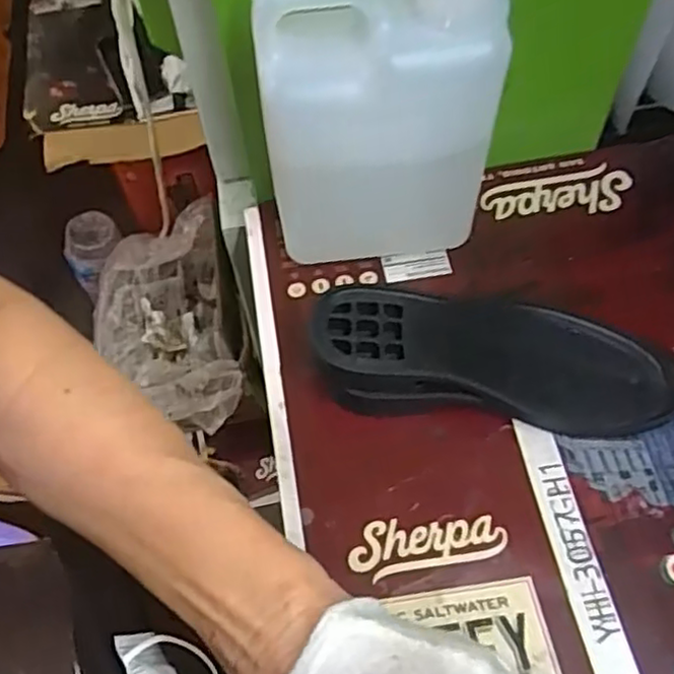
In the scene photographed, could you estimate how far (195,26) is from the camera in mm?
530

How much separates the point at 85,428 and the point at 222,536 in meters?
0.072

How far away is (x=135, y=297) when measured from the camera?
3.833ft

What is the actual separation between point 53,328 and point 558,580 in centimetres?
29.4

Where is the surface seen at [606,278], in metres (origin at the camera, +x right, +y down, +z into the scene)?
(0.184, -0.039, 0.490)

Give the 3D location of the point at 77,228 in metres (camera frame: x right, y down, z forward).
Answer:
(-0.487, -0.202, 1.306)

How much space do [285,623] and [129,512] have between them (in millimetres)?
76

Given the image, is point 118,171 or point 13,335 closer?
point 13,335

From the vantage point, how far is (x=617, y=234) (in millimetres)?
508

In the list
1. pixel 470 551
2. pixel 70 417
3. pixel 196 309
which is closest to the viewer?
pixel 70 417

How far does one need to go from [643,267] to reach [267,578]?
367mm

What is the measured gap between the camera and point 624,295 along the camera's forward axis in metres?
0.483

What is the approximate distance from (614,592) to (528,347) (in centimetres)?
14.7

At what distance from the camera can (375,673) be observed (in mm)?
205

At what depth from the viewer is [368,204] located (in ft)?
1.448

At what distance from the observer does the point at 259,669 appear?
0.768 feet

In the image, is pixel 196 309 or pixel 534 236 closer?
pixel 534 236

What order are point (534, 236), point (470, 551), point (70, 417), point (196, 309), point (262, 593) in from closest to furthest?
point (262, 593)
point (70, 417)
point (470, 551)
point (534, 236)
point (196, 309)

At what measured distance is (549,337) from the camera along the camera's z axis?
44.1cm

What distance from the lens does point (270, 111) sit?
1.225ft

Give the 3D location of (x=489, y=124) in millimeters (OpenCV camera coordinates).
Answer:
(83, -116, 397)

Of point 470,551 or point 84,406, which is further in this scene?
point 470,551
